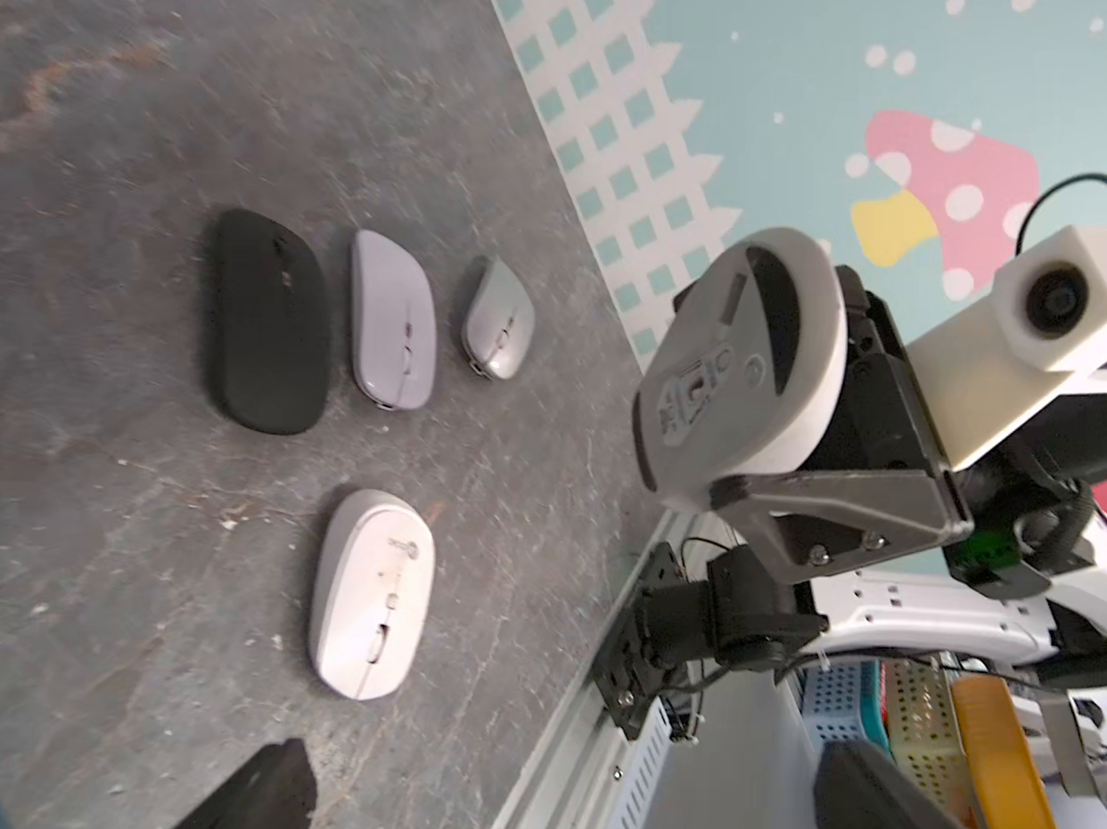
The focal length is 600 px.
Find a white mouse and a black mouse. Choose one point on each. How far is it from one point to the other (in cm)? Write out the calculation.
White mouse: at (376, 557), depth ≈ 29.3 cm
Black mouse: at (274, 312), depth ≈ 29.1 cm
Gap across the image ≈ 12.2 cm
Depth gap = 29.3 − 29.1 = 0.2 cm
Distance = √(gap across the image² + depth gap²) = √(12.2² + 0.2²) = 12.2 cm
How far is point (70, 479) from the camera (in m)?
0.225
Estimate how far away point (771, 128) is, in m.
0.651
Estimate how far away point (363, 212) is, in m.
0.398
